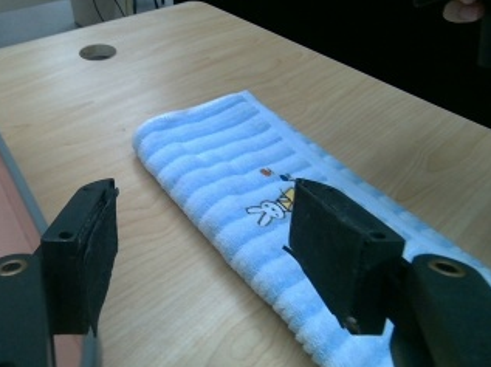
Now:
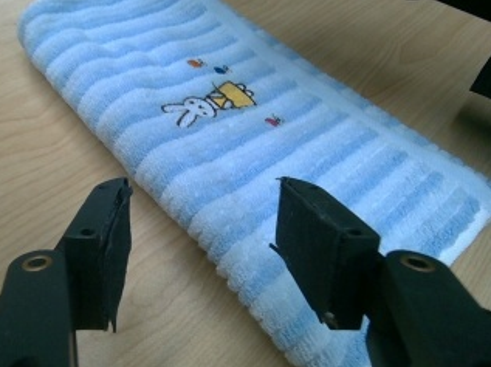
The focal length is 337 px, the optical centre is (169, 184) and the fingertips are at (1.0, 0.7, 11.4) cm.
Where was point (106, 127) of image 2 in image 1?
[208, 223]
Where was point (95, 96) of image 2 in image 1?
[198, 199]
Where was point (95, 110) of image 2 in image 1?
[199, 210]
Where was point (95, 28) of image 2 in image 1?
[189, 141]
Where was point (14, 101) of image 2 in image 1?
[131, 194]
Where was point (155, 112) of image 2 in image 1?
[242, 214]
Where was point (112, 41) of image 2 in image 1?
[203, 152]
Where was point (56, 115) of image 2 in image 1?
[162, 207]
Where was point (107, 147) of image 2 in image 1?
[206, 237]
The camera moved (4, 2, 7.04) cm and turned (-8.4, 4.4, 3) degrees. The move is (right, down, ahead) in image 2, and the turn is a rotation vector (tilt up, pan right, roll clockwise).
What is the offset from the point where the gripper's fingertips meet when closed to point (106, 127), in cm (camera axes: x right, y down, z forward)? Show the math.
In image 1: (208, 223)
Lens distortion: small
Without the rotation = (208, 223) rotated by (8.4, -4.4, -3) degrees = (182, 172)
Shift in x = 182 - 106 = 76 px
Pixels from centre = 182 - 169 = 13 px
Depth = (focal length * move right - pixels from centre * move ahead) / shift = (337 * 4 - 13 * 7.04) / 76 = (1348 - 91.52) / 76 = 1256.48 / 76 = 16.5 cm
Right of the camera = (x - centre x) * depth / focal length = (106 - 169) * 16.5 / 337 = -3.1 cm
Down from the camera = (y - centre y) * depth / focal length = (127 - 184) * 16.5 / 337 = -2.8 cm
From the fingertips = (right, down, depth) - fingertips = (-3.1, -2.8, 16.5) - (1.0, 0.7, 11.4) = (-4.1, -3.5, 5.1) cm
Between the fingers? no
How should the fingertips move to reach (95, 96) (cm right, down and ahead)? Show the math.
In image 1: (198, 199)
Lens distortion: small
Without the rotation = (198, 199) rotated by (8.4, -4.4, -3) degrees = (172, 149)
Shift in x = 172 - 95 = 77 px
Pixels from centre = 172 - 169 = 3 px
Depth = (focal length * move right - pixels from centre * move ahead) / shift = (337 * 4 - 3 * 7.04) / 77 = (1348 - 21.12) / 77 = 1326.88 / 77 = 17.2 cm
Right of the camera = (x - centre x) * depth / focal length = (95 - 169) * 17.2 / 337 = -3.8 cm
Down from the camera = (y - centre y) * depth / focal length = (96 - 184) * 17.2 / 337 = -4.5 cm
From the fingertips = (right, down, depth) - fingertips = (-3.8, -4.5, 17.2) - (1.0, 0.7, 11.4) = (-4.8, -5.2, 5.8) cm
Between the fingers? no
